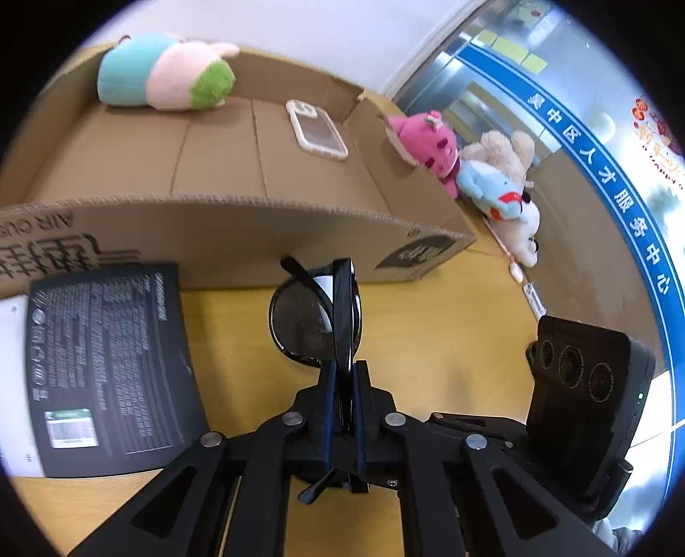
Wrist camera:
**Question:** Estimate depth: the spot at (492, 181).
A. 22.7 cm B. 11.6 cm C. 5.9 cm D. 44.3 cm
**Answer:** D.

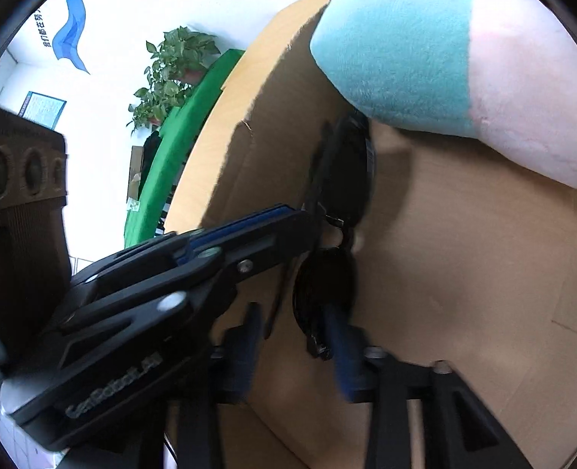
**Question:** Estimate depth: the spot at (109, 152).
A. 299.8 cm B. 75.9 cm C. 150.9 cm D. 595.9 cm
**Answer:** C.

